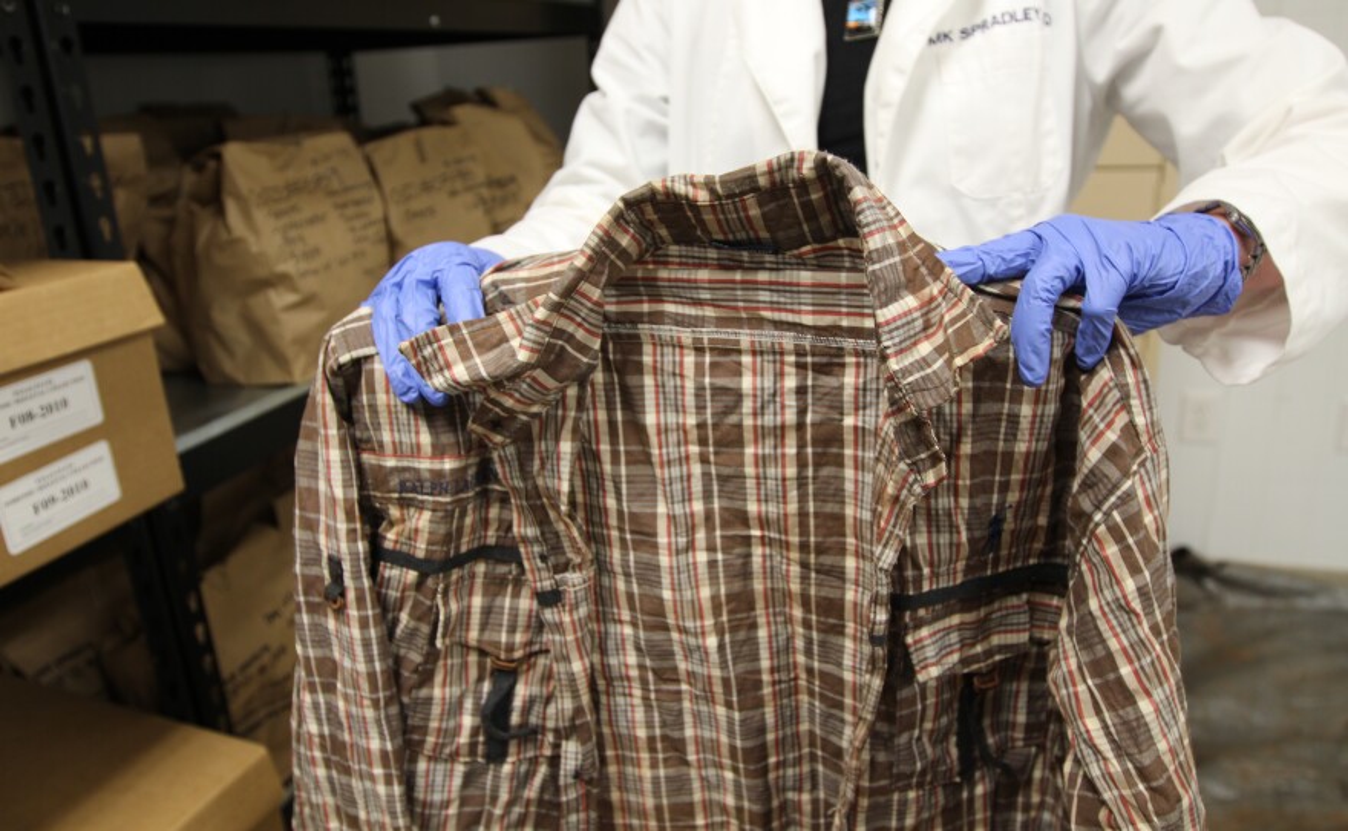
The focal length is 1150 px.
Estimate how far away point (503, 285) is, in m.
0.736
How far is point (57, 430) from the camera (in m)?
0.784
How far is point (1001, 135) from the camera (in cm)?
91.6
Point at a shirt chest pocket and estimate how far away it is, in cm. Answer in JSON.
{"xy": [457, 610], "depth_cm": 74.3}
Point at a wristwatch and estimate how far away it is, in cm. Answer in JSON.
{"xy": [1241, 230], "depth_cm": 72.9}
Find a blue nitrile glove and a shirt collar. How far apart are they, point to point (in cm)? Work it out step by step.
Blue nitrile glove: at (1106, 278), depth: about 63.3 cm
Shirt collar: at (720, 216), depth: about 62.6 cm
Difference in the image plane: about 21.6 cm
Depth difference = 63.3 - 62.6 = 0.7 cm
Total distance = sqrt(difference in the image plane^2 + depth difference^2) = sqrt(21.6^2 + 0.7^2) = 21.6 cm
